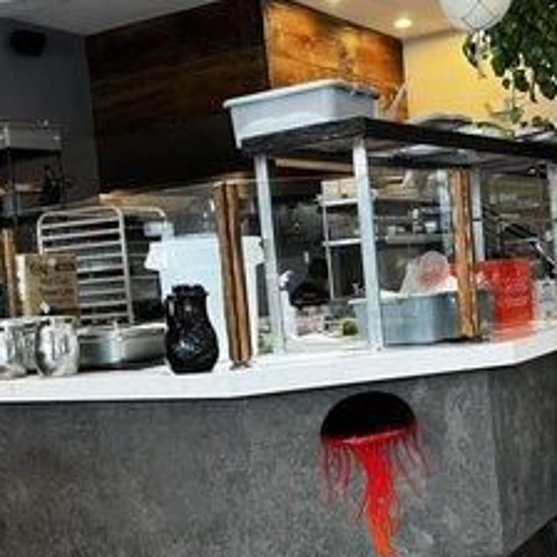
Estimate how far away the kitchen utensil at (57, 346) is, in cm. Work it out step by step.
Opposite edges: (57, 316), (57, 377)
Actual size ≈ 21.6 cm
Size in pixels = 377 - 316 = 61 px
Focal length ≈ 1000 px
Depth = focal length · actual size / size in pixels = 1000 · 21.6 / 61 = 354.1 cm
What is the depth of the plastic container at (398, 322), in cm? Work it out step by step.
Opposite edges: (355, 319), (457, 316)
Actual size ≈ 34.3 cm
Size in pixels = √((457 - 355)² + (319 - 316)²) = 102 px
Depth = focal length · actual size / size in pixels = 1000 · 34.3 / 102 = 336.3 cm
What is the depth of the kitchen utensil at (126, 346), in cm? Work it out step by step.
Opposite edges: (79, 347), (164, 346)
Actual size ≈ 31.7 cm
Size in pixels = √((164 - 79)² + (347 - 346)²) = 85 px
Depth = focal length · actual size / size in pixels = 1000 · 31.7 / 85 = 372.9 cm
